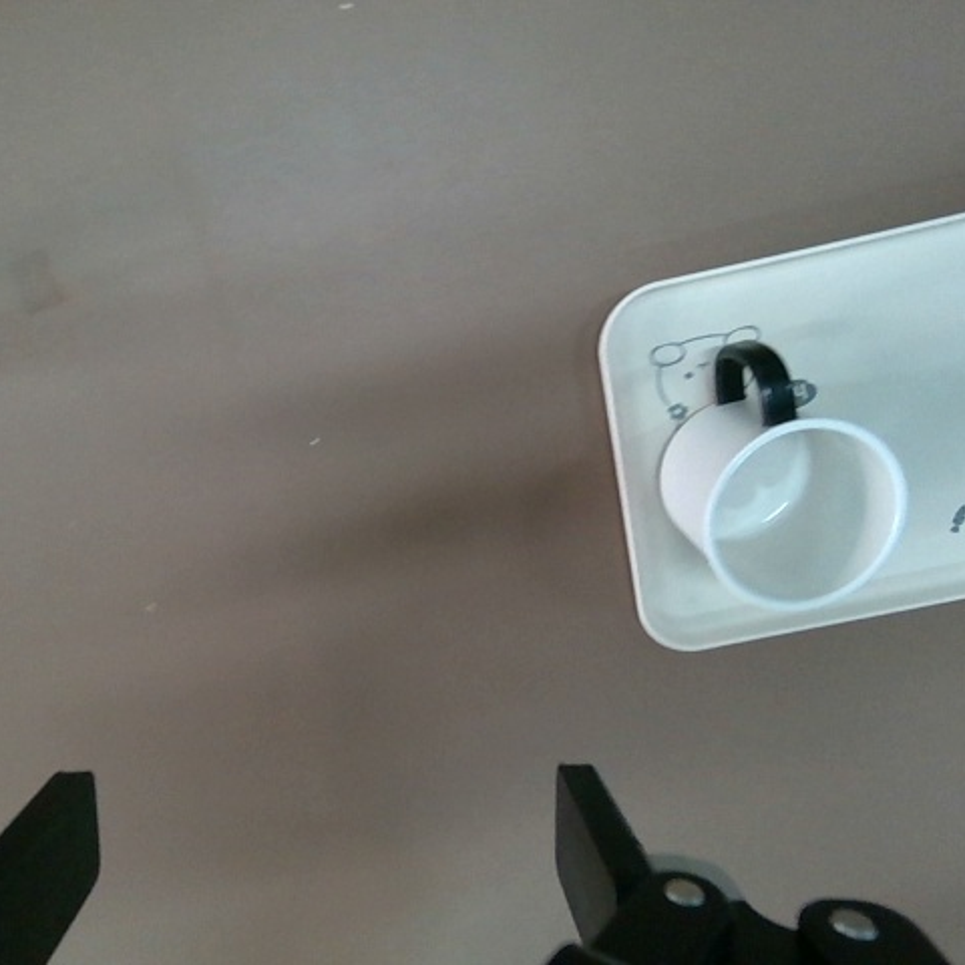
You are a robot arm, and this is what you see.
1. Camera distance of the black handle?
Roughly 39.2 centimetres.
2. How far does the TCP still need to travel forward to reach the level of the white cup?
Roughly 28.9 centimetres.
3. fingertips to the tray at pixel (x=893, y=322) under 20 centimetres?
No.
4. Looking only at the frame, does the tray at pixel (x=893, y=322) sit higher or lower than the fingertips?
Higher.
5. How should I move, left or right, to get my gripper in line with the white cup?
Right.
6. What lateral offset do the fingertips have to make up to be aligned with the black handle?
Right 19.1 centimetres.
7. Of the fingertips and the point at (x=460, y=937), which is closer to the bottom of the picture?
The point at (x=460, y=937).
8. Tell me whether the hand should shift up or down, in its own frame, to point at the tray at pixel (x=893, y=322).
Up.
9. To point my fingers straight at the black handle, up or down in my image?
Up.
